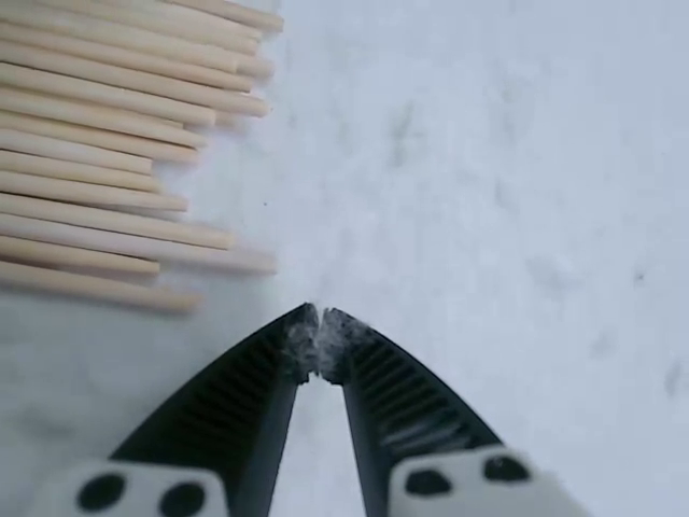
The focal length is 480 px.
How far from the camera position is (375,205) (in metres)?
0.168

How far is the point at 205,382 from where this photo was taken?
0.102m

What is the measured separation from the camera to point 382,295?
0.535 ft

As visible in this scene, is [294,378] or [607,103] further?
[607,103]

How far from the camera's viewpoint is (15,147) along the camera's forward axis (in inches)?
5.40

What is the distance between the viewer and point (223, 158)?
6.18 inches

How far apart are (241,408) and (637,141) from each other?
0.195 metres

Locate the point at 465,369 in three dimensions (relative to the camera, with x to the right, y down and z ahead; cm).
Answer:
(3.8, 3.8, 16.6)

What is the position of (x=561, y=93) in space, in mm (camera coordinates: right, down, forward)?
(84, -68, 200)

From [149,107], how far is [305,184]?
5.3cm

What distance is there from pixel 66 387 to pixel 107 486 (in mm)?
70

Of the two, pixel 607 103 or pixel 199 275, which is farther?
pixel 607 103

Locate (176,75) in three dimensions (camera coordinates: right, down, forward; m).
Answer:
(-0.056, -0.058, 0.153)

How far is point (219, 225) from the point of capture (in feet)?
0.501

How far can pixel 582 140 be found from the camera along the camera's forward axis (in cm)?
19.8

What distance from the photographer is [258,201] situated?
0.517ft

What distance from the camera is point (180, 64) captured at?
154mm

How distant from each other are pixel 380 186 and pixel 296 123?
0.118 ft

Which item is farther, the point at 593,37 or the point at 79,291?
the point at 593,37

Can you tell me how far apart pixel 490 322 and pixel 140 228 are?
0.389ft

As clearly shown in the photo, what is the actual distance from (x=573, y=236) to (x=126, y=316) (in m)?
0.159
